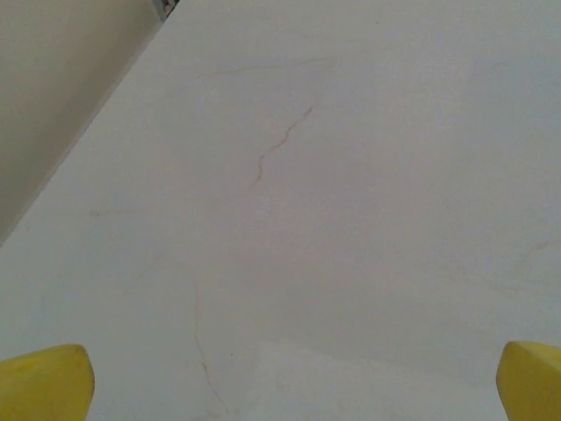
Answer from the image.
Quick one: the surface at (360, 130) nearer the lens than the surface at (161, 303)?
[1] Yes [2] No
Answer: 2
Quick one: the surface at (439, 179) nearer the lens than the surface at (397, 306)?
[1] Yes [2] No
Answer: 2
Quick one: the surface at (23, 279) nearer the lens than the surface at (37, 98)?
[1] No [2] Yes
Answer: 2
